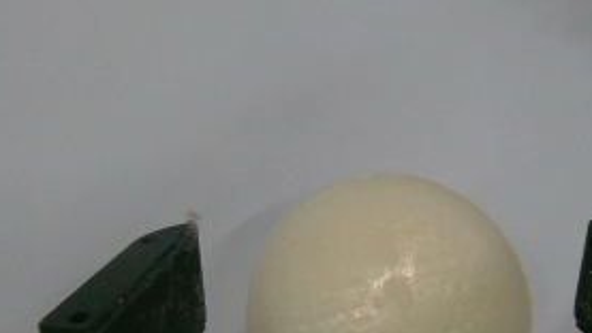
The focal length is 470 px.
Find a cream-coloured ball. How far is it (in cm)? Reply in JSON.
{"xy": [390, 304], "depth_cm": 10.0}
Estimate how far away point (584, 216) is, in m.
0.157
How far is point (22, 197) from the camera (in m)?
0.151
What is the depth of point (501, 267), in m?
0.106
